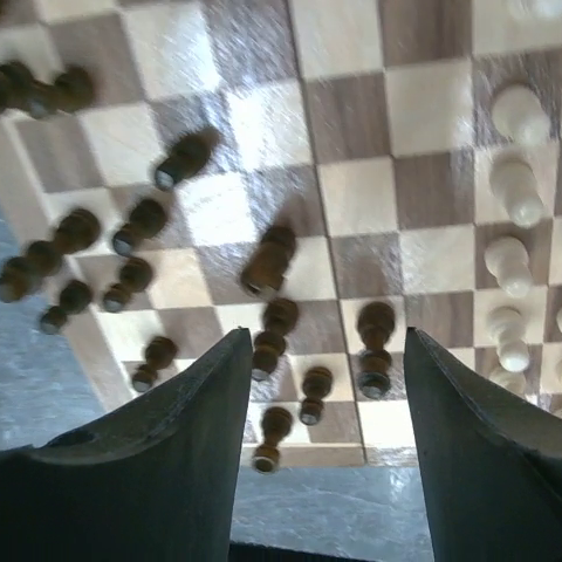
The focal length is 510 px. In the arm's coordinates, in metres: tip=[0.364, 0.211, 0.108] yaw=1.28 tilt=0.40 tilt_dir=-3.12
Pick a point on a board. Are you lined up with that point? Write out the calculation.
Board: pixel (344, 88)
Where the gripper would land: (349, 245)
Offset right in the image ≈ -0.002 m
Offset up in the image ≈ 0.061 m
Image right, in the arm's axes = (cos(yaw), sin(yaw)) = (cos(1.28), sin(1.28)) = (0.287, 0.958)
Image up, in the arm's axes = (-sin(yaw), cos(yaw)) = (-0.958, 0.287)
Move = offset right * image right + offset up * image up = -0.002 * (0.287, 0.958) + 0.061 * (-0.958, 0.287) = (-0.059, 0.016) m
Target = tip + move = (0.364, 0.211) + (-0.059, 0.016) = (0.305, 0.227) m
Length of the move = sqrt((-0.059)^2 + 0.016^2) = 0.061 m
Lined up (within 0.02 m)? 0.061 >= 0.02, so no
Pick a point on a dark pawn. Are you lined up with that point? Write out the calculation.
Dark pawn: pixel (134, 272)
Where the gripper would land: (349, 245)
Offset right in the image ≈ -0.094 m
Offset up in the image ≈ -0.014 m
Image right, in the arm's axes = (cos(yaw), sin(yaw)) = (cos(1.28), sin(1.28)) = (0.287, 0.958)
Image up, in the arm's axes = (-sin(yaw), cos(yaw)) = (-0.958, 0.287)
Move = offset right * image right + offset up * image up = -0.094 * (0.287, 0.958) + (-0.014) * (-0.958, 0.287) = (-0.014, -0.094) m
Target = tip + move = (0.364, 0.211) + (-0.014, -0.094) = (0.350, 0.117) m
Length of the move = sqrt((-0.014)^2 + (-0.094)^2) = 0.095 m
Lined up (within 0.02 m)? 0.095 >= 0.02, so no
